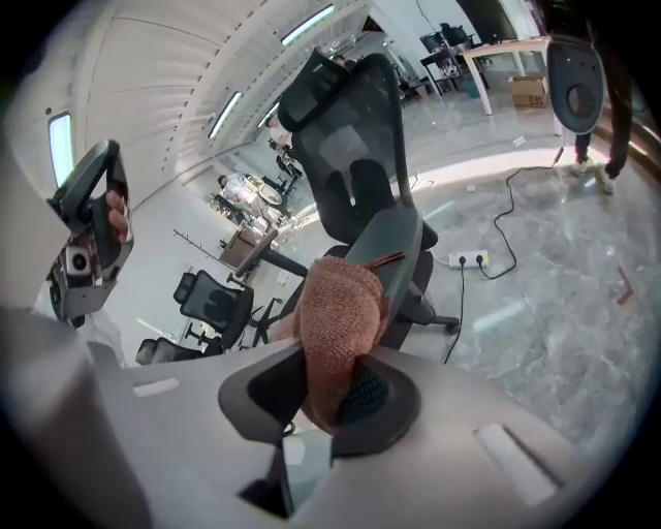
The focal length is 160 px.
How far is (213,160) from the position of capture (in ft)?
12.344

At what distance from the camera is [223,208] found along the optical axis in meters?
3.543

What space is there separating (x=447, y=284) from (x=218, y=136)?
5.910 metres

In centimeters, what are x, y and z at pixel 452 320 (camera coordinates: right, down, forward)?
(50.7, 24.1, 50.6)

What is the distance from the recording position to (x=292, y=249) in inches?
95.06

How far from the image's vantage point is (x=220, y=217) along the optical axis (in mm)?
3307

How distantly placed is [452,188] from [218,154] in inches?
240.52

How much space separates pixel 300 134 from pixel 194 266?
9.344 feet

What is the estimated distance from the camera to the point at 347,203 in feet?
1.828

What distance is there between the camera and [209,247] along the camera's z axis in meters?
2.723

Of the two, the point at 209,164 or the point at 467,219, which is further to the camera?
the point at 209,164

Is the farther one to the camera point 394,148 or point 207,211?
point 207,211

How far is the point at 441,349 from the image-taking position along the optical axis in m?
0.541

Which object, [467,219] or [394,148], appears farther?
[467,219]

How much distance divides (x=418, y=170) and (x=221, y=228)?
12.625 feet

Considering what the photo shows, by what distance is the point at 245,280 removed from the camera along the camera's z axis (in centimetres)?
317.1

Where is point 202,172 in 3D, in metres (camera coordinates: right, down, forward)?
(-3.565, -2.562, 3.456)
